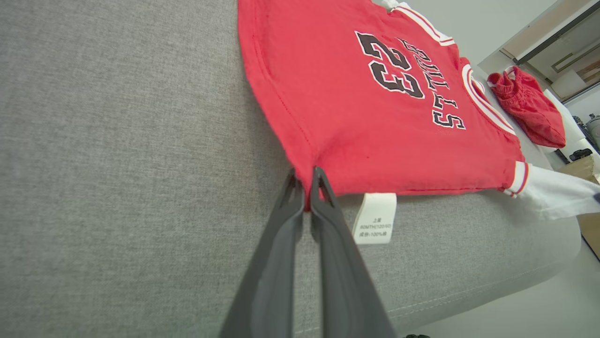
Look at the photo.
Question: Which is closer to the camera if you compare pixel <331, 20> and pixel <295, 92>?
Options: pixel <295, 92> | pixel <331, 20>
Answer: pixel <295, 92>

Question: How far is pixel <165, 34> from me, looking through this camera?
Options: 28.5 cm | 8.5 cm | 15.6 cm | 52.2 cm
Answer: 15.6 cm

Question: In terms of depth, which comes first from the camera: pixel <498, 163> or pixel <61, 211>?
Options: pixel <498, 163> | pixel <61, 211>
Answer: pixel <61, 211>

